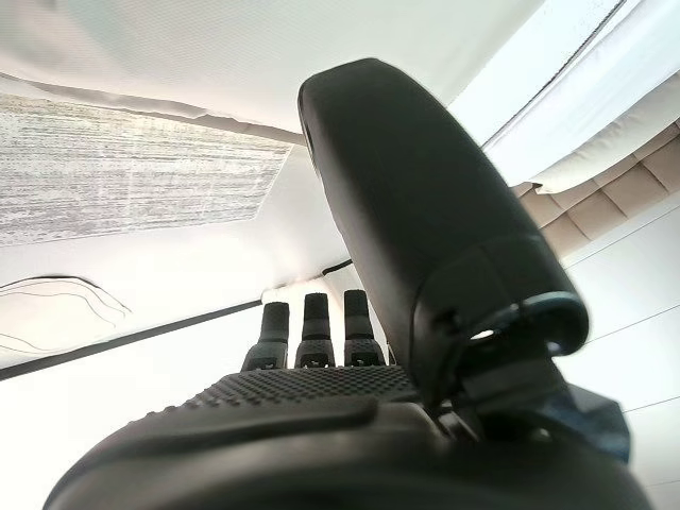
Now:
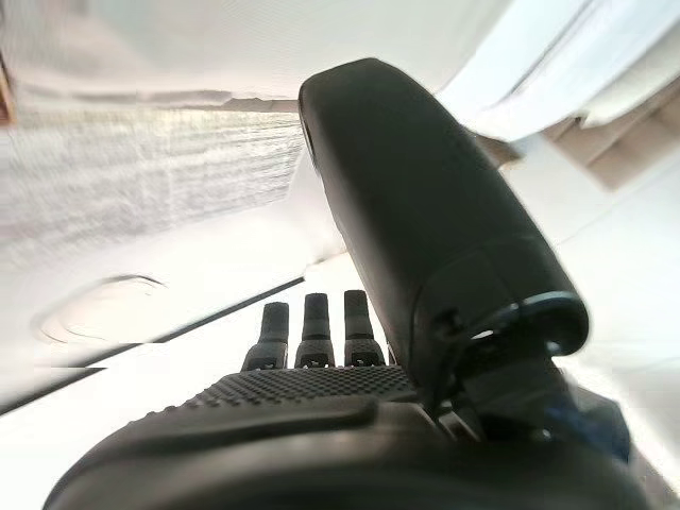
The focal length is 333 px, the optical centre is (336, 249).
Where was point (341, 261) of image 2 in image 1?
[301, 289]
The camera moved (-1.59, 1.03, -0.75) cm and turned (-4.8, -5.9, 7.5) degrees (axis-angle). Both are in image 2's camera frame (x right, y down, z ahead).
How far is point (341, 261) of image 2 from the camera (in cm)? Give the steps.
Same point in image 1: (301, 289)
Lens distortion: small
With the camera's turn undone = (301, 289) rotated by (4.8, 5.9, -7.5) degrees = (339, 263)
Parallax in x = 339 - 341 = -2 px, too small to triangulate
Depth ≈ 333.5 cm
